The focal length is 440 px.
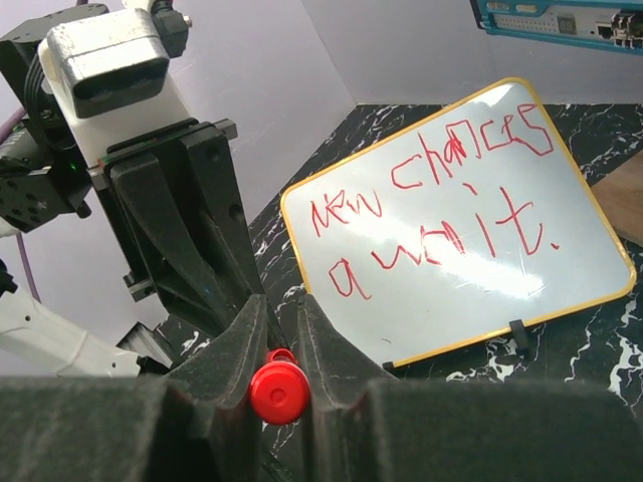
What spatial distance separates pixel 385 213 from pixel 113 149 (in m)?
0.41

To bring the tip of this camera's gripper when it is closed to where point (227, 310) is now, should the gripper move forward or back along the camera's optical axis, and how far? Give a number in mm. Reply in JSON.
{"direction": "forward", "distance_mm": 63}

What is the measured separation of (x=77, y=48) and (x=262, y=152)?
84.1cm

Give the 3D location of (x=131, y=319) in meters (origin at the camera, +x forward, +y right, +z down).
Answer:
(0.885, -0.401, 0.166)

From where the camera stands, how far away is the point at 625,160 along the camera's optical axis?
0.61m

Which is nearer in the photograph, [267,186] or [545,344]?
[545,344]

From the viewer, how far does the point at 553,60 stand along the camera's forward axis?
27.80 inches

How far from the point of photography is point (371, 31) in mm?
901

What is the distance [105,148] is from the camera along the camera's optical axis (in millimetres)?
203

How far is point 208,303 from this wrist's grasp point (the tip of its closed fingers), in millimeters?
76

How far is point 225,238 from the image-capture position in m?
0.22

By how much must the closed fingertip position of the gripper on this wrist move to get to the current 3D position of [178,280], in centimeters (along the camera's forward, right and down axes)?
(8.4, -6.5, 0.1)

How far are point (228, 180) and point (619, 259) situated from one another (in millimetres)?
435

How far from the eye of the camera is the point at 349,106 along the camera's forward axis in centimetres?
111.7

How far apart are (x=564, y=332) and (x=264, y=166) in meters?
0.70

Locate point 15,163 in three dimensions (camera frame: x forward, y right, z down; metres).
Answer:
(0.279, -0.208, -0.053)

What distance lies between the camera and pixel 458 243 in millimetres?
530

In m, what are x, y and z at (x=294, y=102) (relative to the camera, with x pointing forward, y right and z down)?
(1.012, -0.063, -0.321)

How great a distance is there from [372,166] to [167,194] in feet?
1.37

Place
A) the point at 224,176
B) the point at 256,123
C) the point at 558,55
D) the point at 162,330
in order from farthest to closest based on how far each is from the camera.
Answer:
1. the point at 256,123
2. the point at 162,330
3. the point at 558,55
4. the point at 224,176

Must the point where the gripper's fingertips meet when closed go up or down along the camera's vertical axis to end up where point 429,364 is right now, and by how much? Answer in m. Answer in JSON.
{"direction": "down", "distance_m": 0.130}

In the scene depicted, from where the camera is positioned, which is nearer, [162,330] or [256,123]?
[162,330]

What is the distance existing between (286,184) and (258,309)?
2.900 feet

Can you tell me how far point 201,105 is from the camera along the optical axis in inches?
34.30

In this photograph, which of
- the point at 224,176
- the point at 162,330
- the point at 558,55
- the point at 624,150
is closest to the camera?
the point at 224,176

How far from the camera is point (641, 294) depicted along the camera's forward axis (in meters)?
0.48

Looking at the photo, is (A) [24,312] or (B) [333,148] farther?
(B) [333,148]
